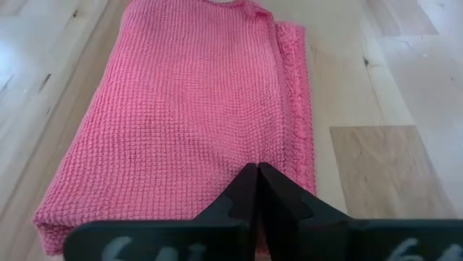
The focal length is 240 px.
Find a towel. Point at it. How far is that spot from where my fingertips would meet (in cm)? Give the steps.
Where the fingertips would meet: pixel (255, 173), depth ≈ 11.0 cm
Towel: pixel (198, 112), depth ≈ 11.7 cm
Forward = object depth - fingertip depth = 11.7 - 11.0 = 0.7 cm
Right of the fingertips ≈ -2.8 cm
Down from the fingertips ≈ -2.9 cm
Straight-line distance = √(forward² + right² + down²) = √(0.7² + (-2.8)² + (-2.9)²) = 4.1 cm
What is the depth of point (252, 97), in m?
0.126
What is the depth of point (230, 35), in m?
0.149
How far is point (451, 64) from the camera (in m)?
0.145
